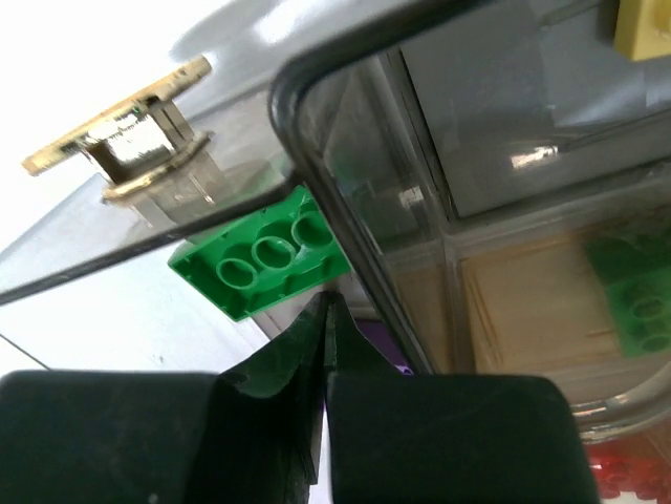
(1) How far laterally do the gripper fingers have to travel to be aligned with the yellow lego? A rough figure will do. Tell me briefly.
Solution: To be in line with the yellow lego, the fingertips should slide 3 inches right.
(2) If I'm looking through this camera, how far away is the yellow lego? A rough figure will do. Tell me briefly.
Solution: The distance from the camera to the yellow lego is 3 inches.
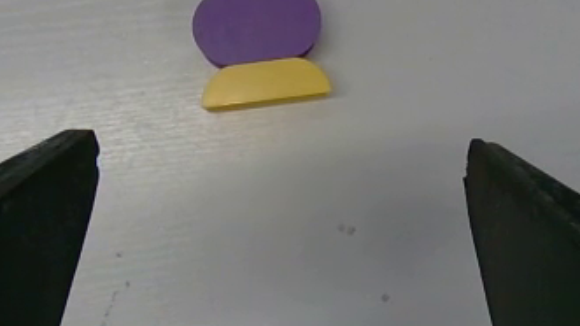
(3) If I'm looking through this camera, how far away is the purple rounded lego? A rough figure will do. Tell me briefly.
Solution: The distance from the camera to the purple rounded lego is 13 inches.
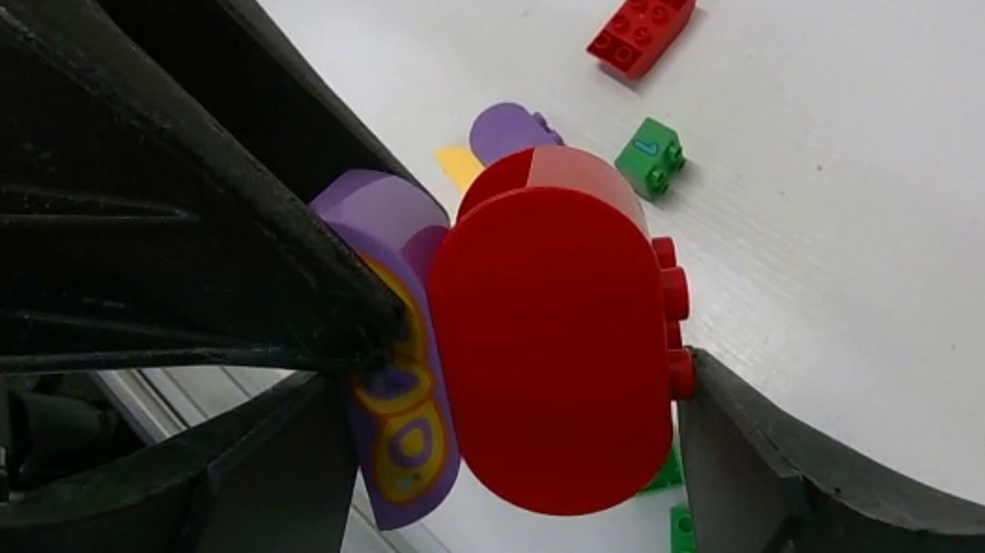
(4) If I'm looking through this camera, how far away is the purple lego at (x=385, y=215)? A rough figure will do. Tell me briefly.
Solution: The distance from the camera to the purple lego at (x=385, y=215) is 5 inches.
